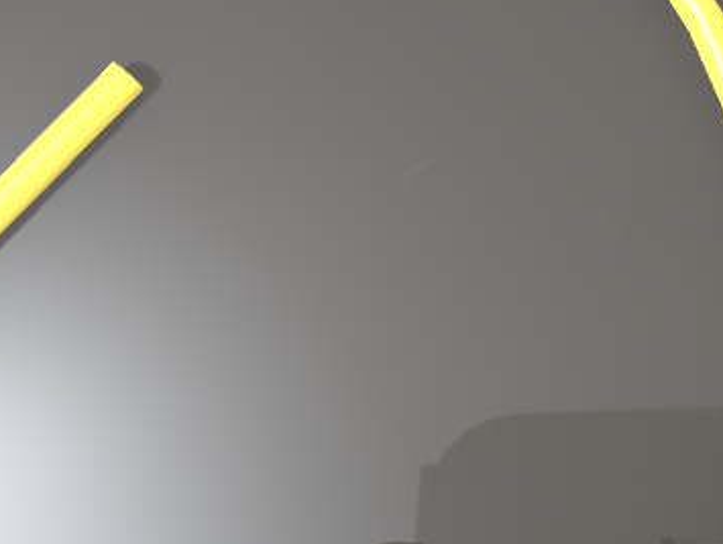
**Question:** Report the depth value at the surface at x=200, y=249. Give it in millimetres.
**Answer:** About 167 millimetres

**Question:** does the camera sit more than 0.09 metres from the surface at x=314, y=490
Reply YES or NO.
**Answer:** YES

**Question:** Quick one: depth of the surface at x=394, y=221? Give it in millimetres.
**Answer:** About 164 millimetres

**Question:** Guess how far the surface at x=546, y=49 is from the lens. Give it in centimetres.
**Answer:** About 16.2 centimetres

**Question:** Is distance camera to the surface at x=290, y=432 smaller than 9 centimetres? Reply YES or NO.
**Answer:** NO

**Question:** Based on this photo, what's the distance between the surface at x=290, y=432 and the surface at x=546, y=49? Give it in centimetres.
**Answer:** About 8.3 centimetres

